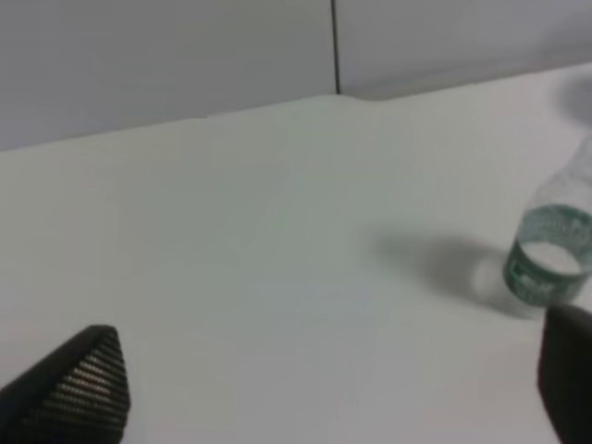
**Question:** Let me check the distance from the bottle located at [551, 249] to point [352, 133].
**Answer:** Around 9.3in.

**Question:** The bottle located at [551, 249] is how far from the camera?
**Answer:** The camera is 14.5in from the bottle located at [551, 249].

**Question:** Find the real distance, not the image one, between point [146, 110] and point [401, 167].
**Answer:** ~10.7in

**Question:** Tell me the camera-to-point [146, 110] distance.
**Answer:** Maybe 23.2in.

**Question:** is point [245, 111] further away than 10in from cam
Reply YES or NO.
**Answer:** YES.

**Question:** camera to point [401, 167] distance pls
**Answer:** Roughly 20.2in.

